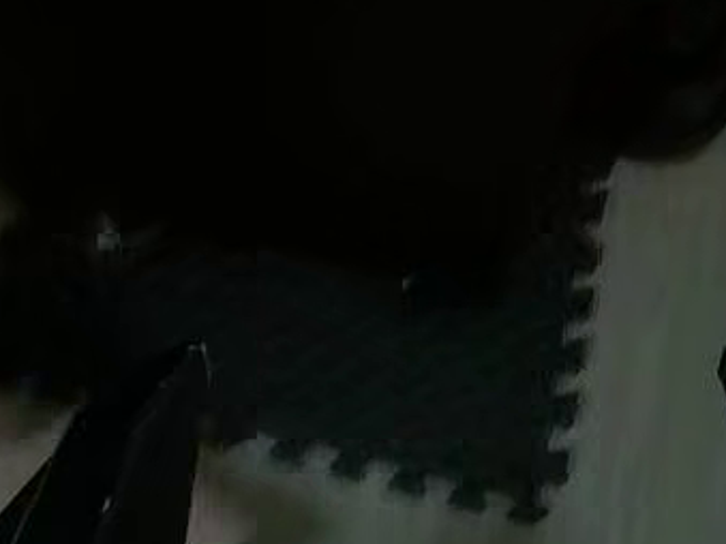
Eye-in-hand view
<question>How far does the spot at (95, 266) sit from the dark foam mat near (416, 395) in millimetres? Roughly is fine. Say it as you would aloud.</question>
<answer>Three hundred thirty-two millimetres</answer>
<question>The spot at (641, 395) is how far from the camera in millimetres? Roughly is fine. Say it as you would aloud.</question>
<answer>Seven hundred ninety-three millimetres</answer>
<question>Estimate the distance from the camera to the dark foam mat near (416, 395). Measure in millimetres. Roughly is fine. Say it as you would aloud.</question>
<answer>Seven hundred seventy-four millimetres</answer>
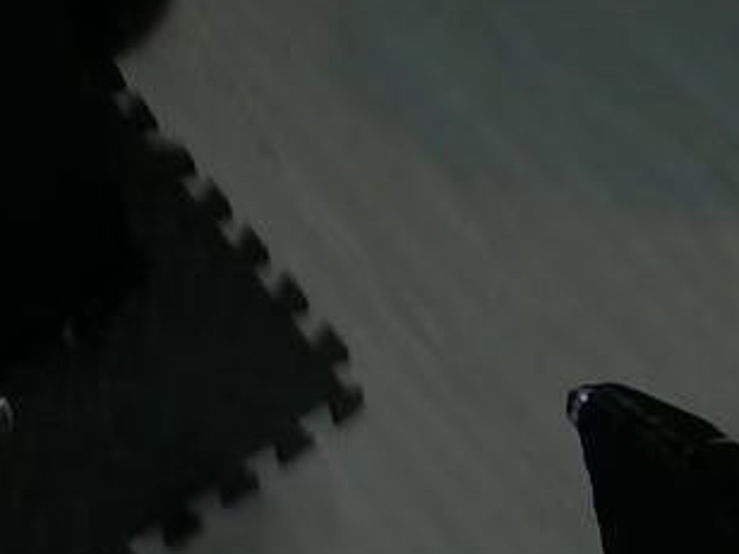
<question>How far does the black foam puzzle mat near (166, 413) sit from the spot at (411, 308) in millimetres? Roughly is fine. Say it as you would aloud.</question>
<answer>Two hundred fifteen millimetres</answer>
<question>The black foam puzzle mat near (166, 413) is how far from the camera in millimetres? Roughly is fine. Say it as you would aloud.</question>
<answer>Seven hundred forty-five millimetres</answer>
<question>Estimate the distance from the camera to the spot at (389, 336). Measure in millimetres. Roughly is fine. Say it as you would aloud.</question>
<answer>Seven hundred ninety-three millimetres</answer>
